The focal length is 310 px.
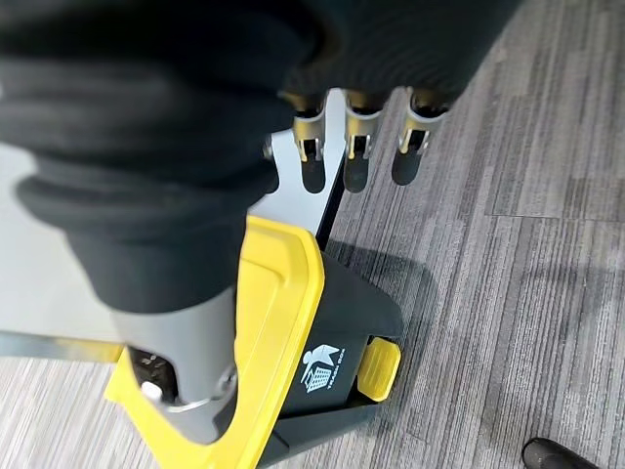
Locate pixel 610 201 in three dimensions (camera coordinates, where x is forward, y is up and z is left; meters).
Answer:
(0.531, 0.083, -0.542)

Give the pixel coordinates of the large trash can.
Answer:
(332, 366)

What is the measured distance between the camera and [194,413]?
0.086 m

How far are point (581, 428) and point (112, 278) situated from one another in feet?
2.203

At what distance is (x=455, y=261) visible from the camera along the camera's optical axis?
0.644m

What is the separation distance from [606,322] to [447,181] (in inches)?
15.08

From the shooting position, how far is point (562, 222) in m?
0.564

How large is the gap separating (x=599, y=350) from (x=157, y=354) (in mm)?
666

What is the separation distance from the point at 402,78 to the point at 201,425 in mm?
108

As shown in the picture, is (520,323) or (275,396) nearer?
(275,396)

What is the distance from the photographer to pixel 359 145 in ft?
0.485

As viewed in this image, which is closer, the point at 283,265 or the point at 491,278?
the point at 283,265

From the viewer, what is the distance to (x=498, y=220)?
623 mm

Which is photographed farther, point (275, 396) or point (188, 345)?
point (275, 396)

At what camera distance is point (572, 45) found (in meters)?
0.644

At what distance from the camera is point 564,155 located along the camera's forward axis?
1.944ft

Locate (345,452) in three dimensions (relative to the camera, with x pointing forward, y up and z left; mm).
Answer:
(640, -423, -94)

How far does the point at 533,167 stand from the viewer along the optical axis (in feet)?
2.023
